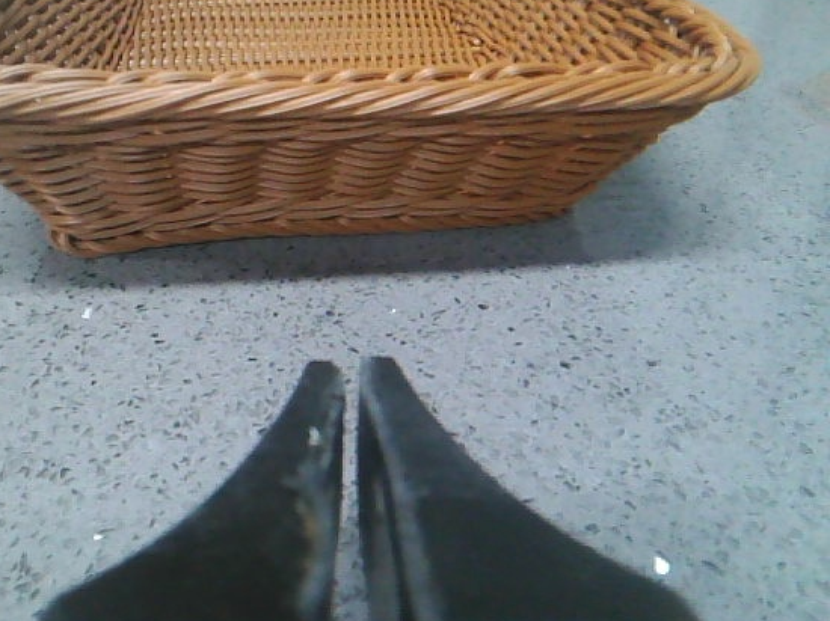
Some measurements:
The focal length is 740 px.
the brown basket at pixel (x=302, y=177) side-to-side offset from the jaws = Left by 0.01 metres
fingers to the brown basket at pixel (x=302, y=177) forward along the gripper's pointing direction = 0.11 metres
